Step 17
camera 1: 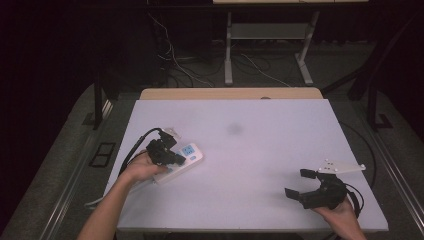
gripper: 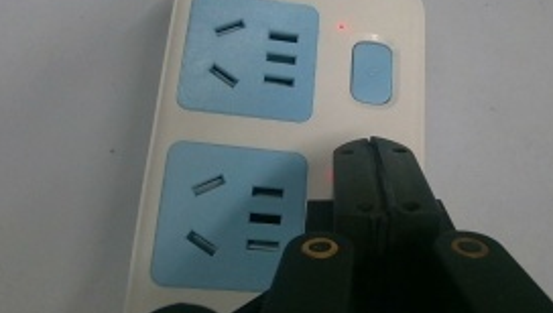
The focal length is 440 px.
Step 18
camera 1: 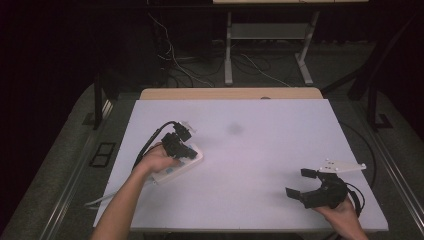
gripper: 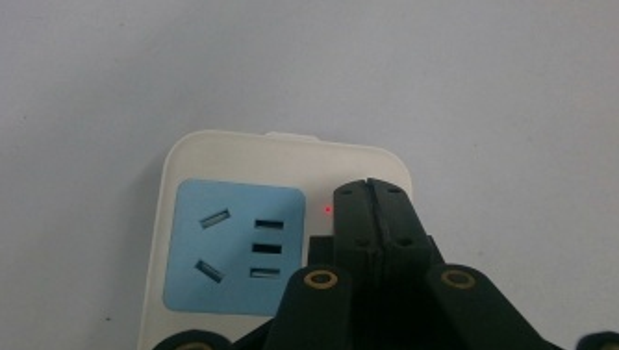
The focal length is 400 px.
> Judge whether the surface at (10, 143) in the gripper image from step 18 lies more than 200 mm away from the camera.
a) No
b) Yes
a
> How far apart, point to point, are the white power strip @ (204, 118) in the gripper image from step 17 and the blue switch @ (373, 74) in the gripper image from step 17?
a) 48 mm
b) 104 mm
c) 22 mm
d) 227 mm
a
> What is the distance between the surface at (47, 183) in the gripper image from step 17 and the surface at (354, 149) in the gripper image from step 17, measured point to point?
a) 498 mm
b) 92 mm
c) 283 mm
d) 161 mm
b
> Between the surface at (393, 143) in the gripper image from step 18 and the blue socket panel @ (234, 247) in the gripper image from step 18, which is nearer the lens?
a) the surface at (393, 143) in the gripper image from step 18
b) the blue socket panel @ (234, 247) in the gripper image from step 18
b
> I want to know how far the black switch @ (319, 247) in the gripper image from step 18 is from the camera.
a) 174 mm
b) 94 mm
b
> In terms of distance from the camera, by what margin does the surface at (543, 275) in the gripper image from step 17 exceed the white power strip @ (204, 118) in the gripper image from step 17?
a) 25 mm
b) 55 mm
a
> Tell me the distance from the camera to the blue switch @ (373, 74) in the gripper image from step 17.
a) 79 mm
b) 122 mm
b
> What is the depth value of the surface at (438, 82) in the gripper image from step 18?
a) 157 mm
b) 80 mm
a
